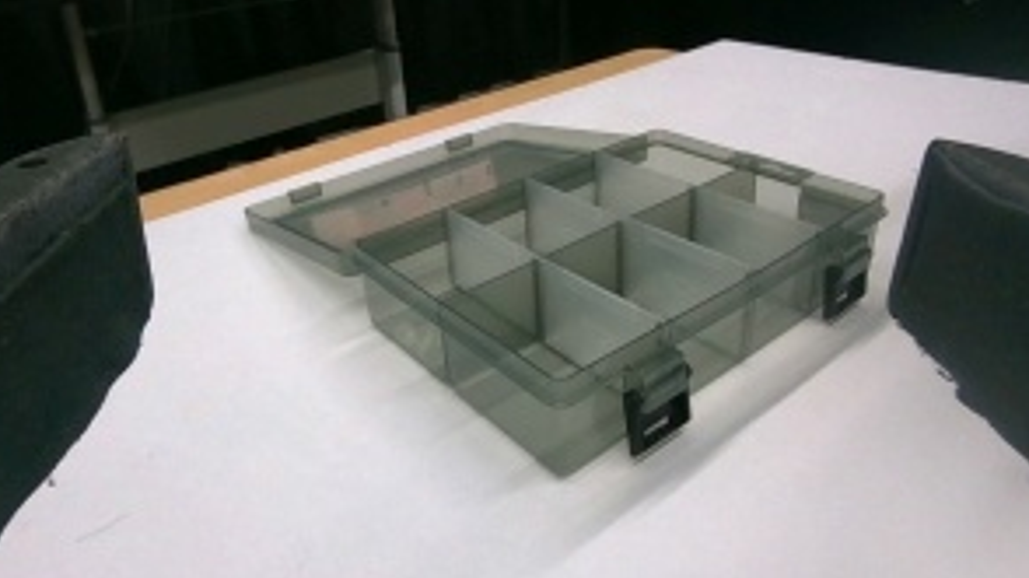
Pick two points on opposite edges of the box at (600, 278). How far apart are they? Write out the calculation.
True span ≈ 21.6 cm
Edges: (400, 344), (872, 190)
Span in the image = √((872 - 400)² + (344 - 190)²) = 496 px
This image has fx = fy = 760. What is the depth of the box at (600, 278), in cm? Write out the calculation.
Distance from the camera = focal length × true span / span in the image = 760 × 21.6 / 496 = 33.1 cm
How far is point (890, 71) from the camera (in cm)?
66.5
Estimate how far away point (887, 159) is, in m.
0.48
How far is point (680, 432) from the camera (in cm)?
26.2
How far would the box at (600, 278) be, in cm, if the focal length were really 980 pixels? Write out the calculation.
Distance from the camera = focal length × true span / span in the image = 980 × 21.6 / 496 = 42.7 cm
